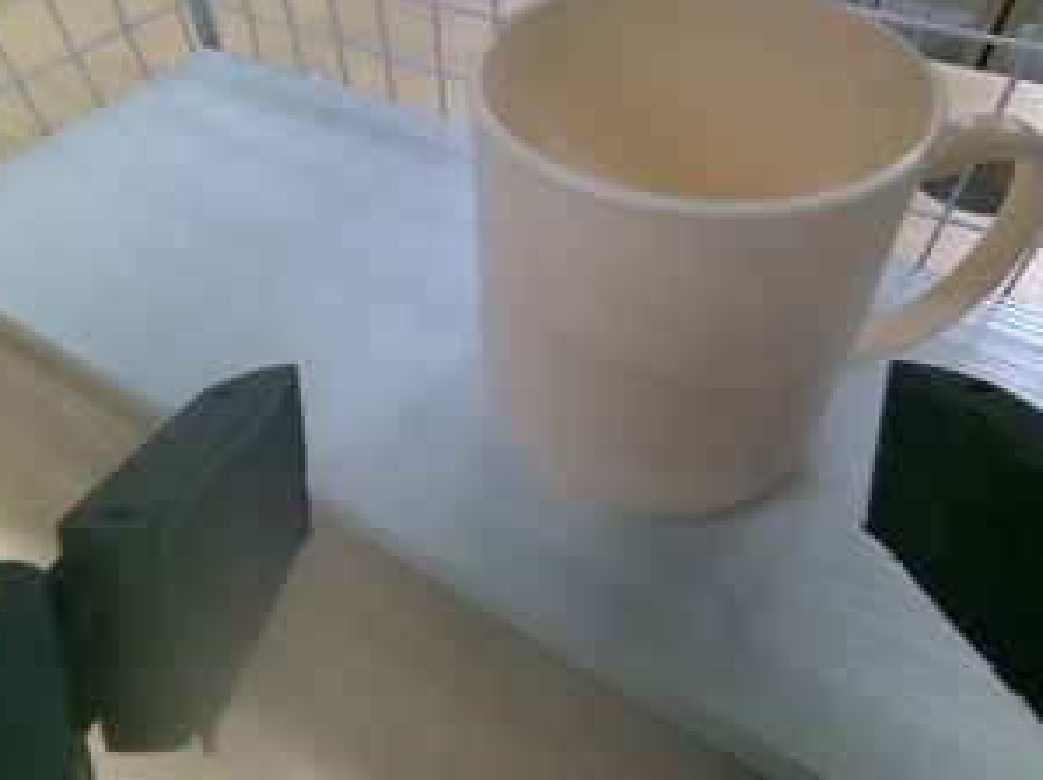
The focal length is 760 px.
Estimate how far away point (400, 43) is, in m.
0.365
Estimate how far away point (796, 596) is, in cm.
16.3
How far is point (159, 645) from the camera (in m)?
0.067
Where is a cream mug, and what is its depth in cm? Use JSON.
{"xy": [712, 131], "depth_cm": 17.0}
